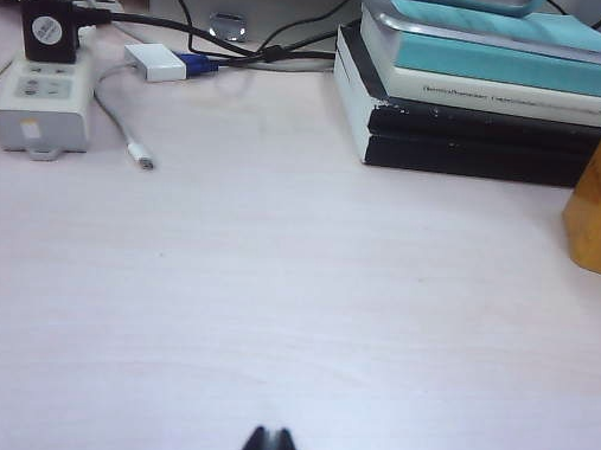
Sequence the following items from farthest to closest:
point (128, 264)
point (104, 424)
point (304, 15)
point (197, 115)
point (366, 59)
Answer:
point (304, 15)
point (366, 59)
point (197, 115)
point (128, 264)
point (104, 424)

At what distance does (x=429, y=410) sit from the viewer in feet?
0.864

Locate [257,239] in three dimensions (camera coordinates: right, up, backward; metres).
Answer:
(-0.028, -0.010, -0.350)

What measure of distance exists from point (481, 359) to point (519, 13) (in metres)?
0.427

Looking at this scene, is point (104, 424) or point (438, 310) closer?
point (104, 424)

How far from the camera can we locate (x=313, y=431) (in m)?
0.245

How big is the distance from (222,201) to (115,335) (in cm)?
13.4

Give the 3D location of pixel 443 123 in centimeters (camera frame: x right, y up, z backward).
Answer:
(12.2, 8.6, -45.1)

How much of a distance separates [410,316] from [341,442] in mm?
97

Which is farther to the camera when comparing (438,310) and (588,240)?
(588,240)

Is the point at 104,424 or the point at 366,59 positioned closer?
the point at 104,424

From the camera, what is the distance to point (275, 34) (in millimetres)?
584

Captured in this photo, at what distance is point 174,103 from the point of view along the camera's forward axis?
1.607 ft

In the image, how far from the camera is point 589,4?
25.70 inches

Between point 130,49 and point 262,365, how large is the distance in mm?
387

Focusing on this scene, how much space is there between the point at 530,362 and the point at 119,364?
0.219m

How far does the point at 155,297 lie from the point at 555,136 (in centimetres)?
36.9

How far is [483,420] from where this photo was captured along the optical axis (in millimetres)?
263

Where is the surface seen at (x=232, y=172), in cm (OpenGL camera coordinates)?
(-5.1, 4.0, -41.1)

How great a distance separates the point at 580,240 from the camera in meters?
0.384

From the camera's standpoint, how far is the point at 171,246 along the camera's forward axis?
33.1 cm

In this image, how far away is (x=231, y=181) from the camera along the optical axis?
40.1 cm

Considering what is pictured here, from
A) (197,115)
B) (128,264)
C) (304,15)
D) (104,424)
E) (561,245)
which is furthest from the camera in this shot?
(304,15)
